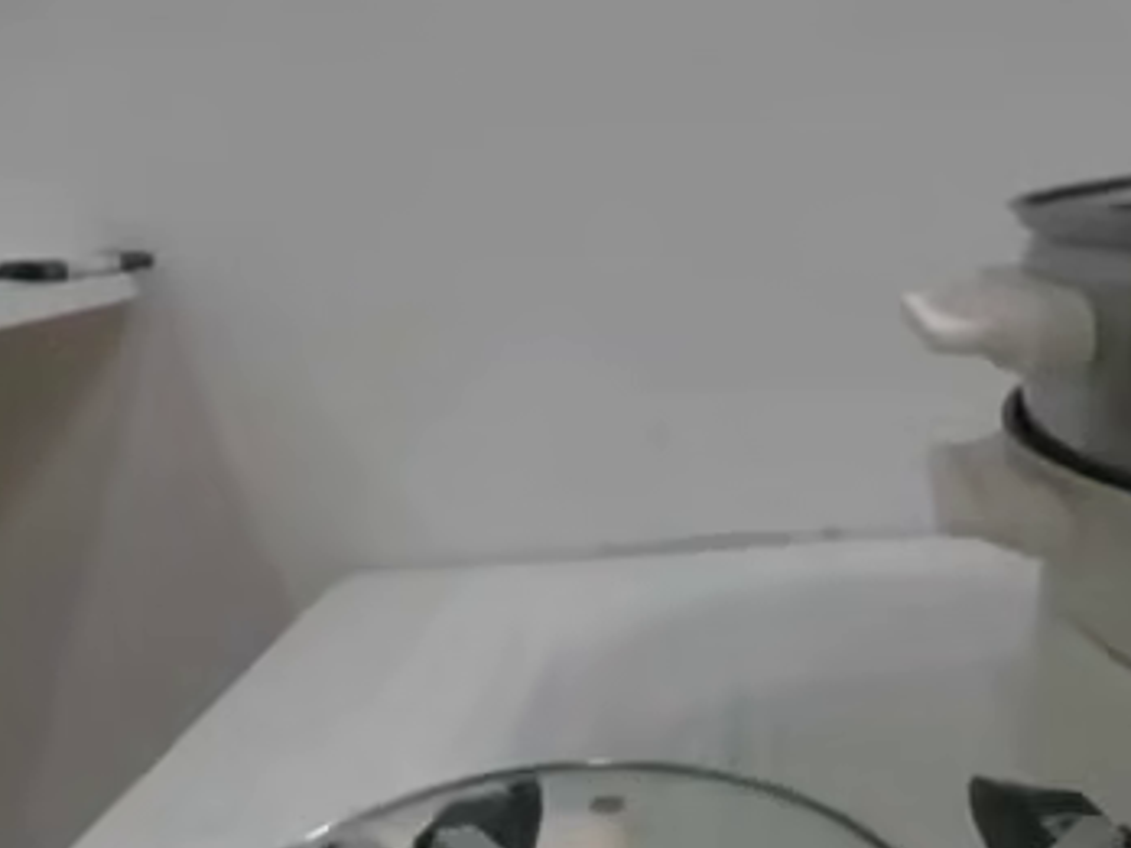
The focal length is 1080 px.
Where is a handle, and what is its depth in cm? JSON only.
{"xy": [1005, 316], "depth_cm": 30.0}
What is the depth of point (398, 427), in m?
0.698
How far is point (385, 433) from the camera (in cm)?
69.9
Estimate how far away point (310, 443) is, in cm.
70.5
